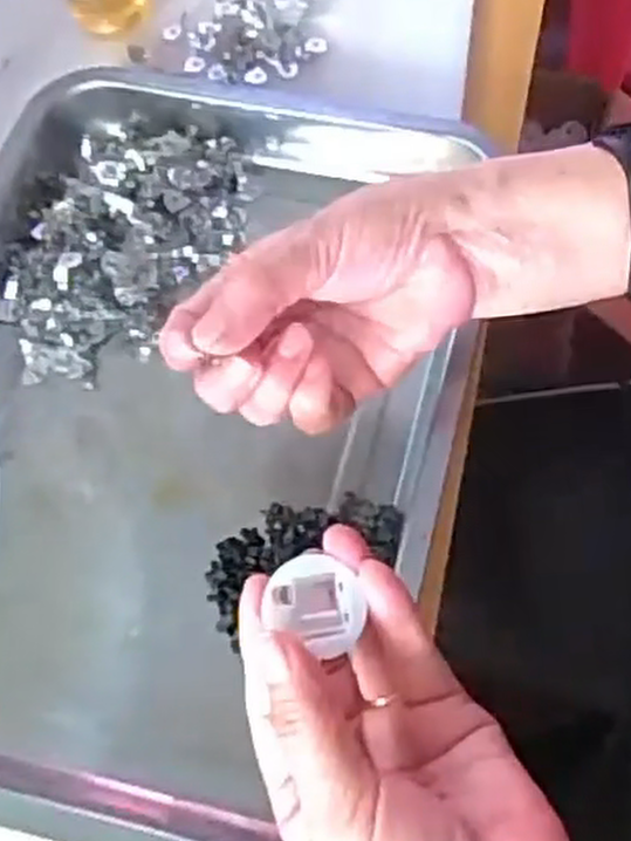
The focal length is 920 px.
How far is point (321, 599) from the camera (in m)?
0.304
